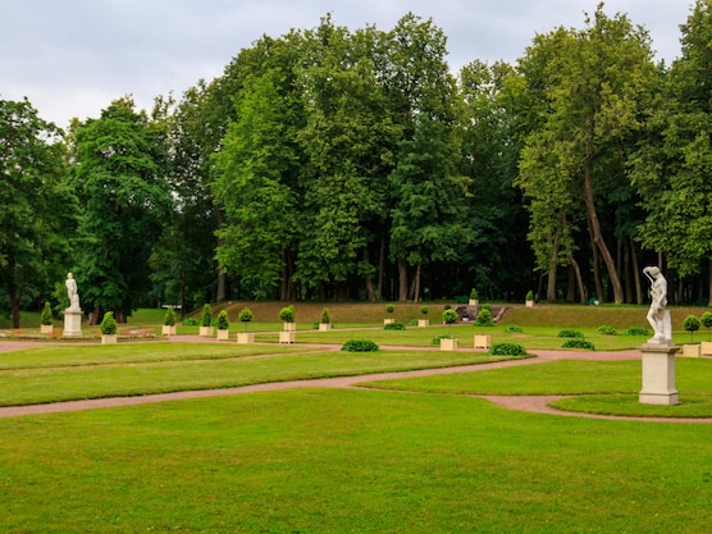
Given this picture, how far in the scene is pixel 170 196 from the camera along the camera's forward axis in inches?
2565

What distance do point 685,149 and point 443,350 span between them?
84.4 feet

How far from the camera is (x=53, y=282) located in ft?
204

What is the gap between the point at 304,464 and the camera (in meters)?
11.6

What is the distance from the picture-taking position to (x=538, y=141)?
61175 millimetres

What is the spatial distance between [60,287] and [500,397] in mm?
53709

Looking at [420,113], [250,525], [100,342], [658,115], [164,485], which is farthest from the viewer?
[420,113]

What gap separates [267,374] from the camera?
968 inches

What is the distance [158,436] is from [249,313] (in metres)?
32.3

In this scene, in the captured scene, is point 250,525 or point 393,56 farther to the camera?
point 393,56

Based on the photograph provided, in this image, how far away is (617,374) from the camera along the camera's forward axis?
81.9 feet

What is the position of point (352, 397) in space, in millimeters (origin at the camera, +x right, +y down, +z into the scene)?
(-70, 2888, 19220)

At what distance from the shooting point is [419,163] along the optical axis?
62.6 m

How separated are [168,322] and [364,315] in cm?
1764

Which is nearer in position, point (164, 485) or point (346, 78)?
point (164, 485)

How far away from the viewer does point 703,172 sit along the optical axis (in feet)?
169

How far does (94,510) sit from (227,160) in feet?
188

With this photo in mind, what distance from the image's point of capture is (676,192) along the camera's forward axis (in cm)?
5254

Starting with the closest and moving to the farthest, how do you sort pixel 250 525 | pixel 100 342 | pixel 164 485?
pixel 250 525 → pixel 164 485 → pixel 100 342

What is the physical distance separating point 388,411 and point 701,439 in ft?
19.2

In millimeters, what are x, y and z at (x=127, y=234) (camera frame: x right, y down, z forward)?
(-16792, -2352, 63944)

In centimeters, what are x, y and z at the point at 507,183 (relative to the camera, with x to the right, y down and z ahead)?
(1211, -665, 6930)

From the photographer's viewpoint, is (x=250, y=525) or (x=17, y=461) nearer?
(x=250, y=525)
